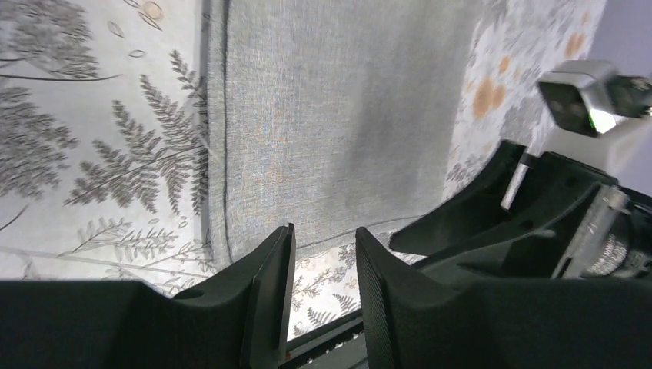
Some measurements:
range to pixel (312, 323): 31 cm
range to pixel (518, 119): 48 cm
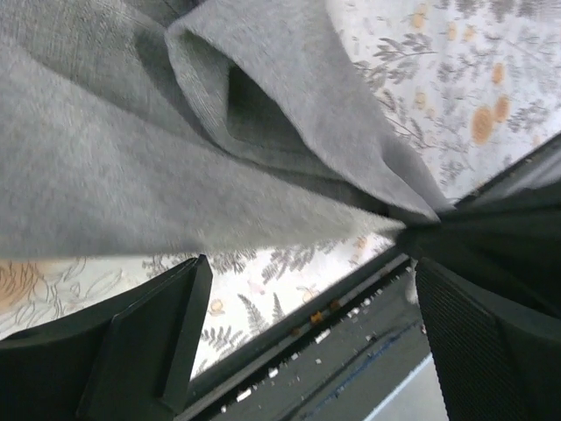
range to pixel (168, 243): 19 cm
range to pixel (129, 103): 19 cm
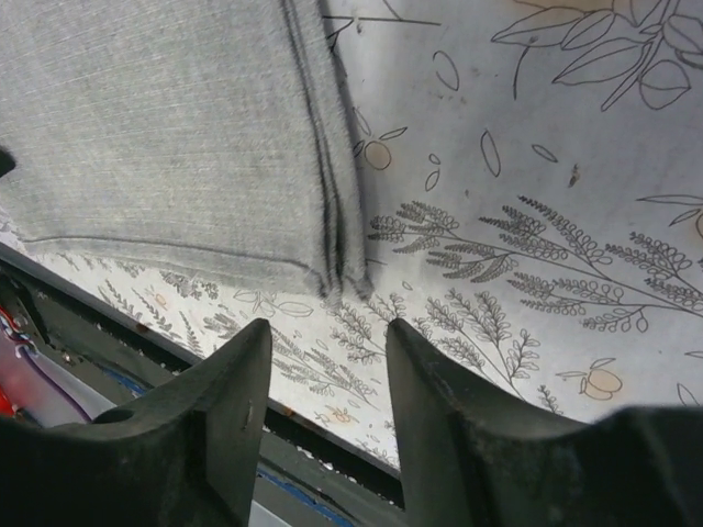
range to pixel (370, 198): 16 cm
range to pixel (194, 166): 19 cm
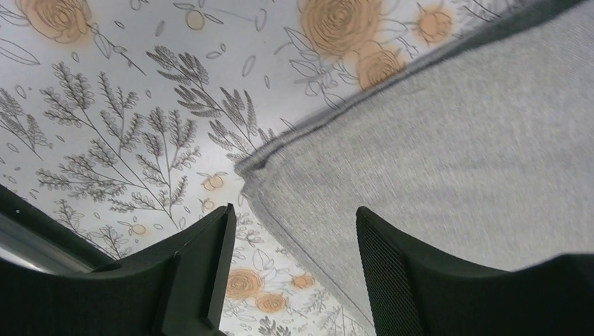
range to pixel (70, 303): 5 cm
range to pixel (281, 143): 20 cm
